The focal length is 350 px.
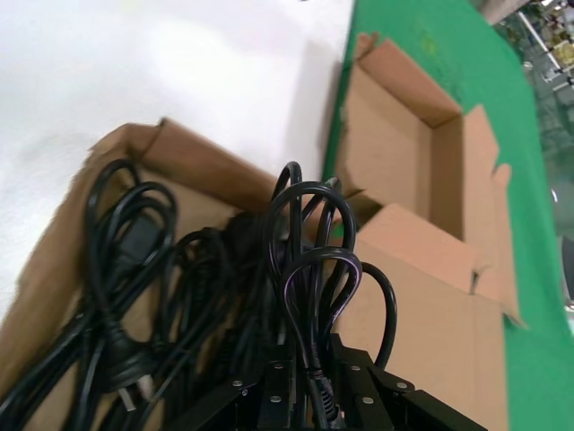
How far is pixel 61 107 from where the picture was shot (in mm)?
270

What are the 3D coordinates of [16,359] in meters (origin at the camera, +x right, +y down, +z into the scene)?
(-0.152, 0.079, 0.194)

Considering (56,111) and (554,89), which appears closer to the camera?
(56,111)

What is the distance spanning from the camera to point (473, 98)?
694 millimetres

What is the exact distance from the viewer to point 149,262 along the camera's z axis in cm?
24.6

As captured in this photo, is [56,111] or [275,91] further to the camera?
[275,91]

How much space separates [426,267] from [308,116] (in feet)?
0.71

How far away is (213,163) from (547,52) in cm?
492.4

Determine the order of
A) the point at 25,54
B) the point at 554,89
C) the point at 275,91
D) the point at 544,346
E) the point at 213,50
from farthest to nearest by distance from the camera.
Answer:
the point at 554,89, the point at 544,346, the point at 275,91, the point at 213,50, the point at 25,54

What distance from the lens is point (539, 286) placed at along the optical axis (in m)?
0.62

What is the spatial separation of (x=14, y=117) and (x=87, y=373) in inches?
7.41

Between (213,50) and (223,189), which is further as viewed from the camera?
(213,50)

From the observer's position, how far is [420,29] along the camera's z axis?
2.128 ft

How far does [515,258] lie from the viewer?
1.977 feet

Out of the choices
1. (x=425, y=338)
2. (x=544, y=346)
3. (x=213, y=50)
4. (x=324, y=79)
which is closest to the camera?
(x=425, y=338)

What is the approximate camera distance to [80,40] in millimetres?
293

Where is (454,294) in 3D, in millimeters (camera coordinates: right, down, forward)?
(178, 83, 377)

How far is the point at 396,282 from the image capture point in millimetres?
339

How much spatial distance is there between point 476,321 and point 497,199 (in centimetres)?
32.7

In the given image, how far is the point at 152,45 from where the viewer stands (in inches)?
12.95

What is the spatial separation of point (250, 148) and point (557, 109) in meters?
4.76

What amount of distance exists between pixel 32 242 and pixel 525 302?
67.1cm

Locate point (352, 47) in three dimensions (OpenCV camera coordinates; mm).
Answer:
(90, -243, 497)
